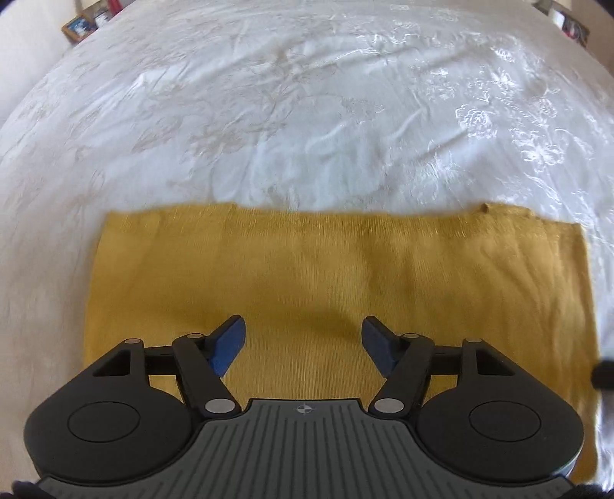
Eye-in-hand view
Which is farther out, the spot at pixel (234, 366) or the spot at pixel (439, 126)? The spot at pixel (439, 126).
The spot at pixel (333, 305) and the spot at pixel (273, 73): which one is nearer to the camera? The spot at pixel (333, 305).
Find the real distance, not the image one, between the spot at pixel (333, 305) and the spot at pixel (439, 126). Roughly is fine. About 8 inches.
